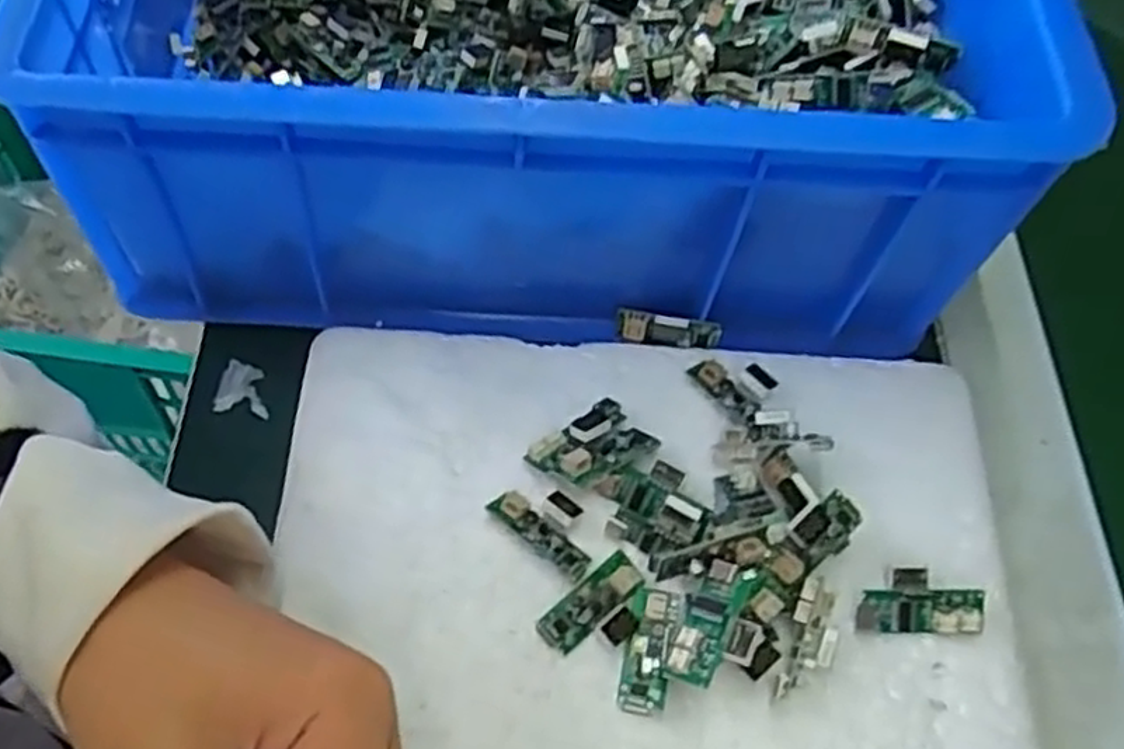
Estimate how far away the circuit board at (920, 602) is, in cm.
30.8
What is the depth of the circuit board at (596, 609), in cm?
31.2
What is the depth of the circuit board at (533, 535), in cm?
32.5
